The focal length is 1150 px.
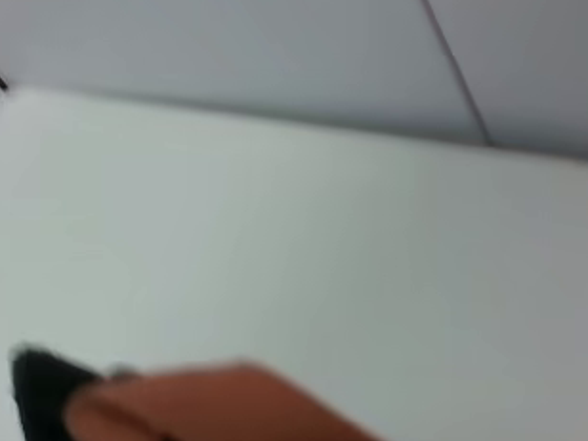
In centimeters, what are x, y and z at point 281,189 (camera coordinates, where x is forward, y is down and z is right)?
(60.9, -1.6, -0.7)

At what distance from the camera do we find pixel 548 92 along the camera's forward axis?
0.51 m

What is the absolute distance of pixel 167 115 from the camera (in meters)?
0.70

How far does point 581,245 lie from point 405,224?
88 mm

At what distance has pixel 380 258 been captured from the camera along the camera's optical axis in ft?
1.78

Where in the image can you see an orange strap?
(247,422)

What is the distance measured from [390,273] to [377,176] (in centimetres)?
6.7

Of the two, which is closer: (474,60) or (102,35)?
(474,60)

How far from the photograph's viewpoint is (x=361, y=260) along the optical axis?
0.55 m

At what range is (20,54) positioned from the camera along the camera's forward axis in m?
0.77

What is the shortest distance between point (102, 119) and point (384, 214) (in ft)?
0.82

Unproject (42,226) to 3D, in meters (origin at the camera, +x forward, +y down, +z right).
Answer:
(0.689, 0.003, -0.151)

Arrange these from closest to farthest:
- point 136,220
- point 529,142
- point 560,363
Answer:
1. point 560,363
2. point 529,142
3. point 136,220

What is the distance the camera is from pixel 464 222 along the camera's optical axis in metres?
0.54

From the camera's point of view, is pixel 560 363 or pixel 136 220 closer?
pixel 560 363

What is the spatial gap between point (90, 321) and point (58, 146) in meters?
0.17

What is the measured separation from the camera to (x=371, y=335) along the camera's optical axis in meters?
0.52

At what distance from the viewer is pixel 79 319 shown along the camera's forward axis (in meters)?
0.61
